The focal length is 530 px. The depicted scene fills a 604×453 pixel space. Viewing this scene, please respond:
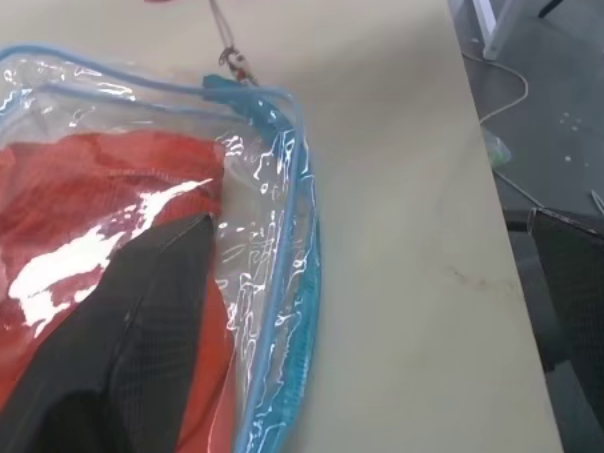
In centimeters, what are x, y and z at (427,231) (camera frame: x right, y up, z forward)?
(6.8, -0.2, 28.9)

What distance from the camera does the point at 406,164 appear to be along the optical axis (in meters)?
0.315

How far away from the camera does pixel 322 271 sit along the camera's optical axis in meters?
0.266

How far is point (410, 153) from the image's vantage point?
321 mm

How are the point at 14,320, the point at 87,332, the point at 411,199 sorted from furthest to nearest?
the point at 411,199, the point at 14,320, the point at 87,332

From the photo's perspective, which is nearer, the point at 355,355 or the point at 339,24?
the point at 355,355

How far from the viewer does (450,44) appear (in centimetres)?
39.4

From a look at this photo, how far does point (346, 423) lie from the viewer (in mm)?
225

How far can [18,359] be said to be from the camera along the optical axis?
21.2cm

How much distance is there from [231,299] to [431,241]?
0.364 feet

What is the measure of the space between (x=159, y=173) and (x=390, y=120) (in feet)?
0.497

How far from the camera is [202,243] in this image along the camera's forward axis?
0.310ft

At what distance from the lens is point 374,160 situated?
0.313 meters

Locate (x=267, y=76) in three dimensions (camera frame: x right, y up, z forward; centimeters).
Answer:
(-2.3, 9.8, 34.1)

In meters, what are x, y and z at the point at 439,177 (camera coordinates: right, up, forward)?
(0.082, 0.029, 0.313)

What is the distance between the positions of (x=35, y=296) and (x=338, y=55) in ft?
0.815

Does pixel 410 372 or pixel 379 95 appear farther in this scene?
pixel 379 95

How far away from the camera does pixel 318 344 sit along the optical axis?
244 millimetres

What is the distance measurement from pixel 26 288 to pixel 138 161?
81 mm

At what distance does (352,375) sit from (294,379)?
0.029 meters

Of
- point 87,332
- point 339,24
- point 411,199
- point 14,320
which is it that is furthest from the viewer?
point 339,24

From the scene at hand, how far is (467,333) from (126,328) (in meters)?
0.221
